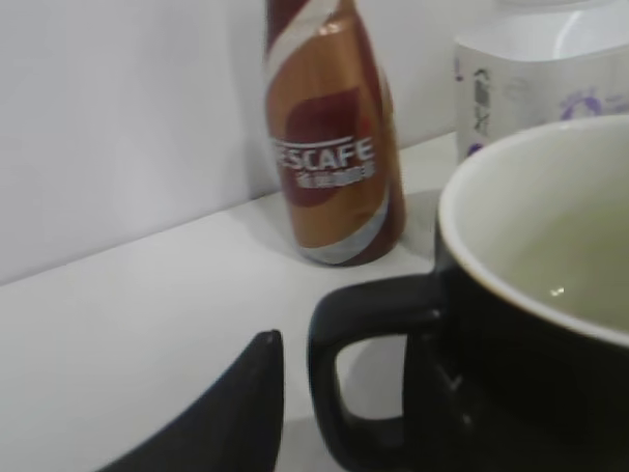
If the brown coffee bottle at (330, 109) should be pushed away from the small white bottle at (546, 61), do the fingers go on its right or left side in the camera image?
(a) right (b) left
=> a
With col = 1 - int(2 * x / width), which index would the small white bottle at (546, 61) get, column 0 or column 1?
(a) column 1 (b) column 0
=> b
